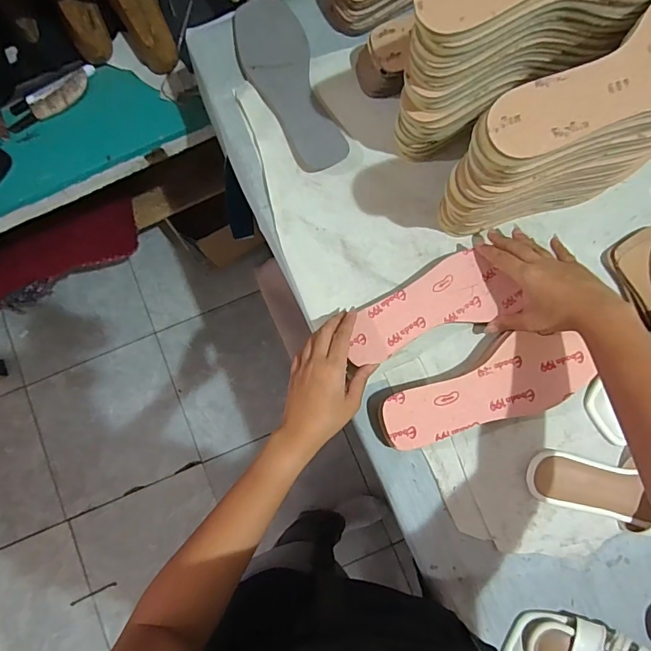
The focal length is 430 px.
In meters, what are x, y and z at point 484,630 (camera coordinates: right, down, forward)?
(0.164, 0.314, 0.423)

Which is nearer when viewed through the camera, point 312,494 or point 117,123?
point 117,123

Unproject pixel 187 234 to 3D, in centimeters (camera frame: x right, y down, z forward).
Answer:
(-37.0, -24.2, 119.7)

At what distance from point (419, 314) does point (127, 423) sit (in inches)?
41.28

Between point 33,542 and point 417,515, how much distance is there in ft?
3.942

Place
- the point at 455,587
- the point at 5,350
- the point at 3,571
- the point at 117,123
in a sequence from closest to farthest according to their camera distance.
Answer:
the point at 455,587, the point at 117,123, the point at 3,571, the point at 5,350

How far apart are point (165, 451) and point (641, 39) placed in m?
1.255

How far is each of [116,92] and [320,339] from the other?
579mm

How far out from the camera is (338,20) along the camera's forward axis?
0.572m

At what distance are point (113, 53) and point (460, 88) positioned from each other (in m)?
0.599

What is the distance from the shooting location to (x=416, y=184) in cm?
52.3

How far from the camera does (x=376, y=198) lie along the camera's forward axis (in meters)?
0.523

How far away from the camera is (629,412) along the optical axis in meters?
0.316

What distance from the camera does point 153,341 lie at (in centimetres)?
127.7

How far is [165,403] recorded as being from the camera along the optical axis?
1245mm

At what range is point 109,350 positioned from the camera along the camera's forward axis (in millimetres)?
1277

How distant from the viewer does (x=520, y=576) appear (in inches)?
17.21

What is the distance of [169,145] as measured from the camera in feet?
2.391

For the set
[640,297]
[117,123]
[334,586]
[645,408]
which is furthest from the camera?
[117,123]

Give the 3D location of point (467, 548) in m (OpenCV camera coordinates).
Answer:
(0.150, 0.236, 0.441)

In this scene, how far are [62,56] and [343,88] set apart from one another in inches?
18.67

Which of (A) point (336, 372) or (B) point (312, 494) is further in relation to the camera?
(B) point (312, 494)
